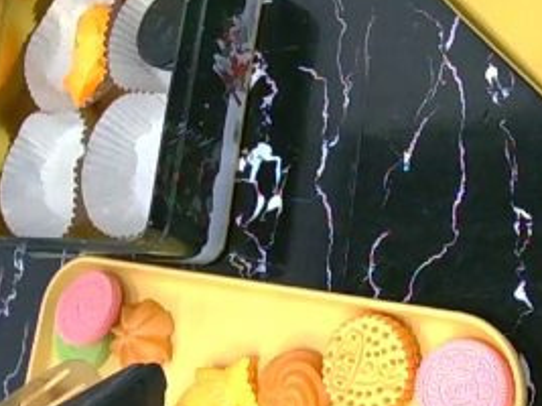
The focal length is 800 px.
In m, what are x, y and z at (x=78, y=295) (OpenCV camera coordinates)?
(-0.109, 0.054, 0.475)

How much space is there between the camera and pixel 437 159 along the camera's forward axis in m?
0.372

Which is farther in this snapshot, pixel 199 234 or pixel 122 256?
pixel 122 256

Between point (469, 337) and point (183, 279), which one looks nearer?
point (469, 337)

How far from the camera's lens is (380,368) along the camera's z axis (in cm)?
34.8

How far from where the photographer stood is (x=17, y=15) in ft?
1.759

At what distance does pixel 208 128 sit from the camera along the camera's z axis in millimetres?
425

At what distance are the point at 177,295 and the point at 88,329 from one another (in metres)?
0.055

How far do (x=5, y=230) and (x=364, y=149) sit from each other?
9.62 inches

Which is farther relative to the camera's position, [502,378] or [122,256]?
[122,256]

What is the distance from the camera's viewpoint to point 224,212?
0.436 meters

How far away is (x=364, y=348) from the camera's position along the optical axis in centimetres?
35.6

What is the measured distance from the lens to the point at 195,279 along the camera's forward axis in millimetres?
438

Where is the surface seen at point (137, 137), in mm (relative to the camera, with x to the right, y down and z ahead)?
(-72, -35, 460)

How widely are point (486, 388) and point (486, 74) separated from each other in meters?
0.146

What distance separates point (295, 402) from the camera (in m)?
0.371

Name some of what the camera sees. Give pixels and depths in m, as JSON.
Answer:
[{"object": "dark cookie", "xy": [161, 25], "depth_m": 0.478}, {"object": "orange cookie", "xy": [88, 35], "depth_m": 0.516}]

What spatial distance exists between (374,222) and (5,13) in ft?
0.927
